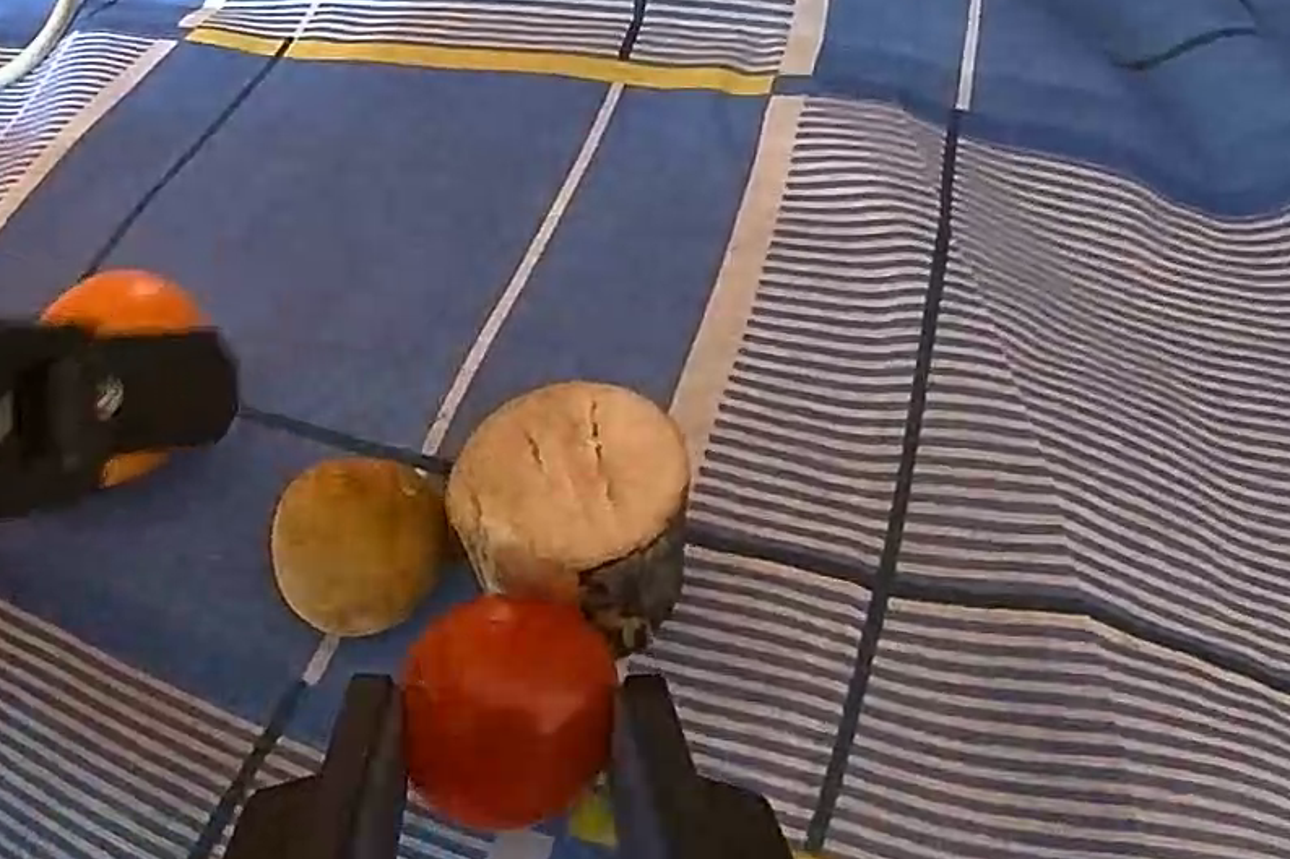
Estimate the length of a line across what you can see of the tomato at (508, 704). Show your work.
Actual span ≈ 2.9 cm
Opposite edges: (508, 596), (508, 828)
Apparent span = 828 − 596 = 232 px
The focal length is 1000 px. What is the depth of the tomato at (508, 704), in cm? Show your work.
Depth = focal length × actual span / apparent span = 1000 × 2.9 / 232 = 12.5 cm
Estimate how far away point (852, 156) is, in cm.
18.8
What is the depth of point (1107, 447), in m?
0.142
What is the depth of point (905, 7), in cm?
20.1
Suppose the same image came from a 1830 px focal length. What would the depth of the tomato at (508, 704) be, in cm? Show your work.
Depth = focal length × actual span / apparent span = 1830 × 2.9 / 232 = 22.9 cm
